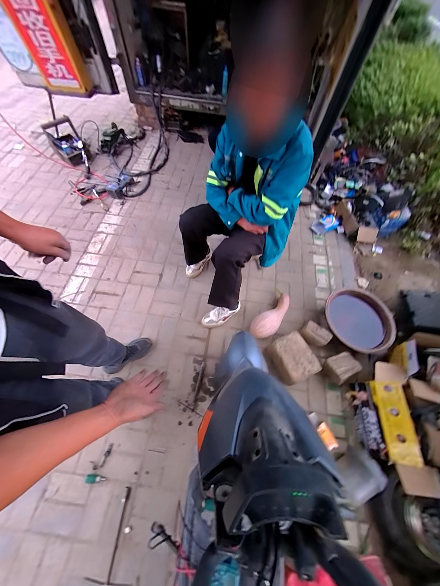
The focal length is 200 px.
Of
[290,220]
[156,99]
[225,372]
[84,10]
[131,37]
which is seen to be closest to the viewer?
[225,372]

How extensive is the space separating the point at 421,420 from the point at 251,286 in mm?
1042

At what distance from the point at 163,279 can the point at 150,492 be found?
1093 mm

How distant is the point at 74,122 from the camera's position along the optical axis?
1.81m

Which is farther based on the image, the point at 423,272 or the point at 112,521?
the point at 423,272

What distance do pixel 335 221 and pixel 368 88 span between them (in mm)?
1079

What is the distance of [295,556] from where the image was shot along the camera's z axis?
0.897ft

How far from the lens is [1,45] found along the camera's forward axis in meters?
1.35

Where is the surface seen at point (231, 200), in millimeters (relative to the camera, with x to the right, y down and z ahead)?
(59, -452, 990)

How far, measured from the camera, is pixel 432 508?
2.727 feet

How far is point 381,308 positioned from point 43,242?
156.9 cm

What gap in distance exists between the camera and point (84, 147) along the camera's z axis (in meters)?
1.69

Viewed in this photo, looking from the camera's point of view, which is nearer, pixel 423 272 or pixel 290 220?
pixel 290 220

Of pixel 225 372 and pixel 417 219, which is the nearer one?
pixel 225 372

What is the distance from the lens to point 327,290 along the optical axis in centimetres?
138.7

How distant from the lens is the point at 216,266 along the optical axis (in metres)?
0.99

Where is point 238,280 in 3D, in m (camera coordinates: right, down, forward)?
(0.093, -0.064, 1.023)

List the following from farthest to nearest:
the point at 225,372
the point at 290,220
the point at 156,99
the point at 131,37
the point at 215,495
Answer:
the point at 156,99 → the point at 131,37 → the point at 290,220 → the point at 225,372 → the point at 215,495

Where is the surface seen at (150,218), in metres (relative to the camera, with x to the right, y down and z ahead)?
(-0.542, -0.581, 1.574)

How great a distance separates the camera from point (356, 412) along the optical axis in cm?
103.5

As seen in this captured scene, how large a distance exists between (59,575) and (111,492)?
28.6 centimetres

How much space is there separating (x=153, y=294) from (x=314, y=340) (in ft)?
3.36

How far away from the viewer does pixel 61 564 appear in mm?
805
